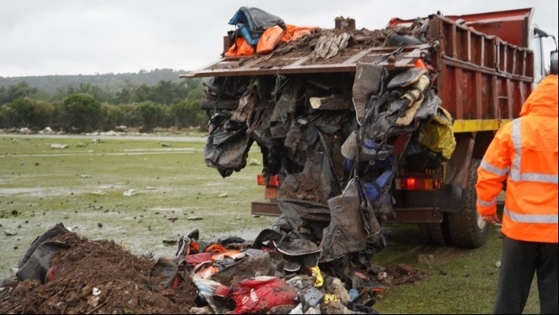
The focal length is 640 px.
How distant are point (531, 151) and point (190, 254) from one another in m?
3.35

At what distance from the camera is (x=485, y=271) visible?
6.23m

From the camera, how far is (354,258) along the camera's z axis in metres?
5.85

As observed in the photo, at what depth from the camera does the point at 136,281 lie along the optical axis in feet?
16.3

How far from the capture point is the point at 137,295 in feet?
15.1

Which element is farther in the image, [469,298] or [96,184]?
[96,184]

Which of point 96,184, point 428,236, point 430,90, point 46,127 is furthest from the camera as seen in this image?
point 46,127

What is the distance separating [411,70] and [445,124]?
645 mm

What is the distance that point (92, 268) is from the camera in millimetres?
5039

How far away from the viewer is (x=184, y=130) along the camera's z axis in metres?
41.1

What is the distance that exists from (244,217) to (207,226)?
2.69ft

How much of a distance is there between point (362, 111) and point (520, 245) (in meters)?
2.10

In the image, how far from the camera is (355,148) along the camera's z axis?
5.66 m

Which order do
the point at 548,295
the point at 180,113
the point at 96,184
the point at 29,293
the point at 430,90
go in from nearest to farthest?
the point at 548,295 → the point at 29,293 → the point at 430,90 → the point at 96,184 → the point at 180,113

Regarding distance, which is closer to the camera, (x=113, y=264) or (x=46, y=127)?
(x=113, y=264)

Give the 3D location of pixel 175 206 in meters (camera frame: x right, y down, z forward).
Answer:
(-1.70, 0.80, 10.45)

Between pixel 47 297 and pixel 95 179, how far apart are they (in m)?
10.0

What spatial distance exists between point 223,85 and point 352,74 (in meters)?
1.55

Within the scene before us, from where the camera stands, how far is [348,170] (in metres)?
6.11

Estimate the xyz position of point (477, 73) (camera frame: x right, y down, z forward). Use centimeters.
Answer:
(236, -100, 758)

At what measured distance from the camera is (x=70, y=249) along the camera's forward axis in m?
5.52

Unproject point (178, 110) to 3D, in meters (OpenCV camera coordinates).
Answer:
(-6.53, -3.08, 41.25)

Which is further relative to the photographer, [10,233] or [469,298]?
[10,233]
